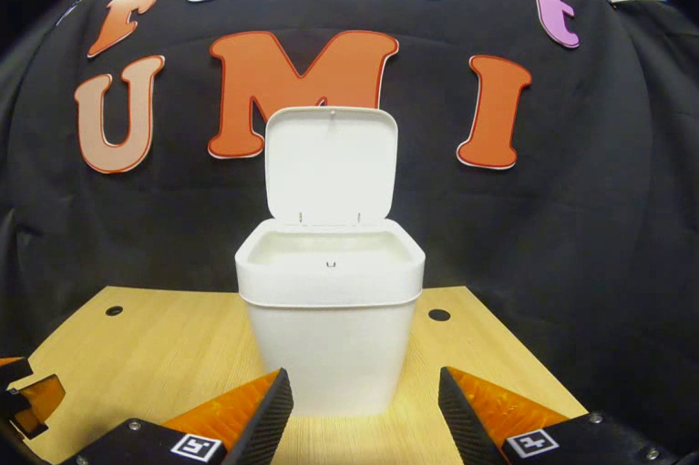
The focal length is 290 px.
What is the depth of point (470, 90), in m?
0.468
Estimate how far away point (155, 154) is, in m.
0.463
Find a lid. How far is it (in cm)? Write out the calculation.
Location: (331, 145)
Edge pixels: (264, 165), (395, 165)
Size in the image = 395 - 264 = 131 px
Physical size ≈ 18.7 cm
Depth = focal length · physical size / size in the image = 290 · 18.7 / 131 = 41.4 cm
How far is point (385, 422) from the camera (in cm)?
34.3
